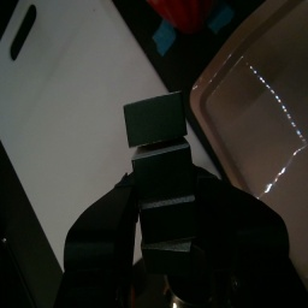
Measured from the camera, the pink tray located at x=258, y=109 is twenty-one centimetres away.
A string stretched from the white cutting board located at x=72, y=121 to the pink tray located at x=258, y=109 would measure twenty-six centimetres.
Of the dark sushi roll located at x=156, y=124 and the white cutting board located at x=72, y=121, the shallower in depth is the dark sushi roll.
Between point x=108, y=14 and point x=213, y=146, the one lying at greater depth is point x=108, y=14.
The z-distance from the camera to point x=104, y=174 is twenty-eight centimetres.
Between point x=148, y=53 and point x=262, y=52, the lens is nearest to point x=262, y=52.
